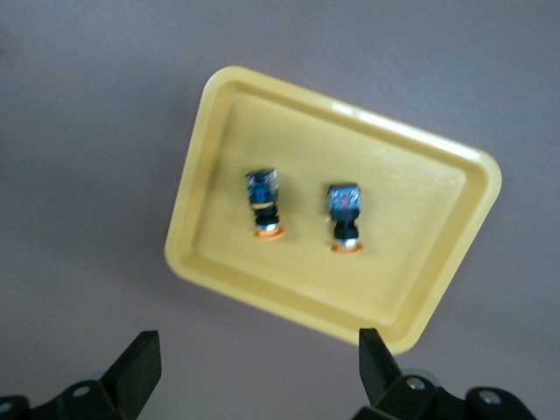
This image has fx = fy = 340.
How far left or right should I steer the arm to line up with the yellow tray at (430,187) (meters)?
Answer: right 0.18
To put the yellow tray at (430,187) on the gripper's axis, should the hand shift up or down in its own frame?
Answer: up
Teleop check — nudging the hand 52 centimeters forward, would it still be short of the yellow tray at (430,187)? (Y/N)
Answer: N
